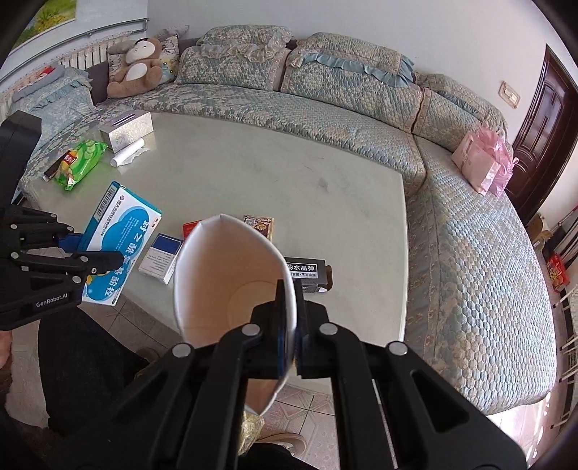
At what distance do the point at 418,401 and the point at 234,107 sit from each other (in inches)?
48.94

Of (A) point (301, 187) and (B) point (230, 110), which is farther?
(B) point (230, 110)

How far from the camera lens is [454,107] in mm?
1029

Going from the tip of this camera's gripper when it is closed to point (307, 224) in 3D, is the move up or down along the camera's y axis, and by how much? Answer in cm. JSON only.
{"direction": "up", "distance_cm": 5.2}

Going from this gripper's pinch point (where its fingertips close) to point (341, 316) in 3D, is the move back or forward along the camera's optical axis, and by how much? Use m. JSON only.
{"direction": "forward", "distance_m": 0.215}

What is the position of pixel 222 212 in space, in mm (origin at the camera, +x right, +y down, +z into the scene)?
(-141, -42, 455)

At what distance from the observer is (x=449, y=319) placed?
434mm

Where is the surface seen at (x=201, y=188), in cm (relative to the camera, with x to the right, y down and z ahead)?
(-20.9, -10.2, 49.4)

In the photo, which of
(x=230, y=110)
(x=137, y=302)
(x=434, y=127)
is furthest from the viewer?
(x=434, y=127)

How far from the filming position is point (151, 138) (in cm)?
63.7

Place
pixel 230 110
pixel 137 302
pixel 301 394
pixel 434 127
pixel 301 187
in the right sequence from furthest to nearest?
1. pixel 434 127
2. pixel 230 110
3. pixel 301 394
4. pixel 301 187
5. pixel 137 302

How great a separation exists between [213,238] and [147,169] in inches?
23.21

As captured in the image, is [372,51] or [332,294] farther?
[372,51]

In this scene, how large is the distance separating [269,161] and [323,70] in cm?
104.6

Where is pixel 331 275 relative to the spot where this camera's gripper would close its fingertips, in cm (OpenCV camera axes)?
(6.9, 3.7, 23.7)

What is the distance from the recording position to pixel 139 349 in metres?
0.595

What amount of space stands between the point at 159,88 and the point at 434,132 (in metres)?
2.133

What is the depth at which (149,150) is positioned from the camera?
0.587 m

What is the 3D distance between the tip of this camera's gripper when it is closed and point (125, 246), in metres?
0.154

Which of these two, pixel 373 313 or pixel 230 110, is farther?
pixel 230 110

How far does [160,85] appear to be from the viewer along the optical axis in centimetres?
140.0

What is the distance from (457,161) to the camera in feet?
3.326

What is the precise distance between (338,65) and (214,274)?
1536mm

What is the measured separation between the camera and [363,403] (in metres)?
0.040

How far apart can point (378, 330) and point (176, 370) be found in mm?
360

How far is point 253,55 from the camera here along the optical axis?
1.180 m

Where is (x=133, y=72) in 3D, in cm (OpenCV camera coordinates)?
(-125.4, -128.0, 108.4)
